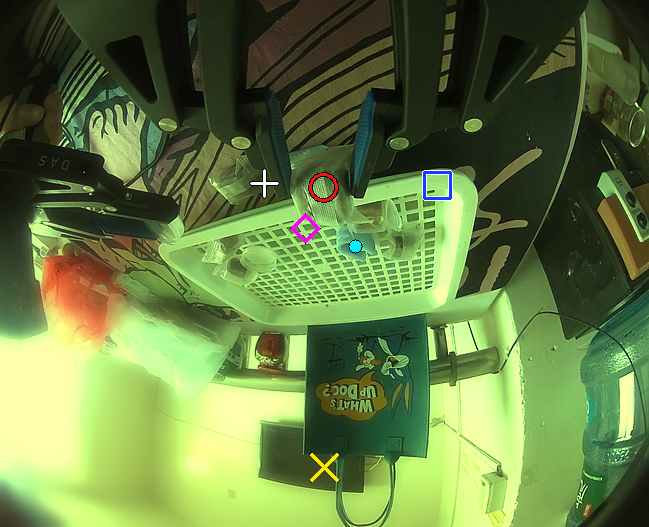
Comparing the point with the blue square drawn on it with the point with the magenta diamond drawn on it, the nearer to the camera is the point with the blue square drawn on it.
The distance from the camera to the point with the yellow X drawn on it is 1.13 metres.
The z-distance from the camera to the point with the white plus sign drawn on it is 0.19 metres.
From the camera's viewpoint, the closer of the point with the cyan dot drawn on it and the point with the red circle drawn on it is the point with the red circle drawn on it.
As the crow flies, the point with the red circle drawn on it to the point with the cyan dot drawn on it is 0.13 metres.
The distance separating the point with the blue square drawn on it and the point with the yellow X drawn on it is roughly 1.69 metres.
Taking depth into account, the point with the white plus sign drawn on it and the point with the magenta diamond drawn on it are 0.06 metres apart.
